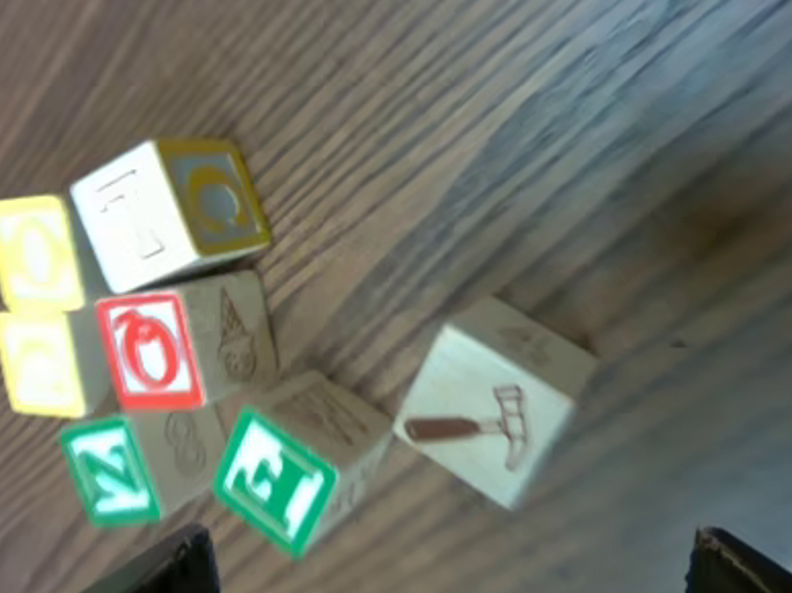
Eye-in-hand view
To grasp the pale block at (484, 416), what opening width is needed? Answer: ~3.0 cm
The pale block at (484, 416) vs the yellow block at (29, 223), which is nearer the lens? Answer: the pale block
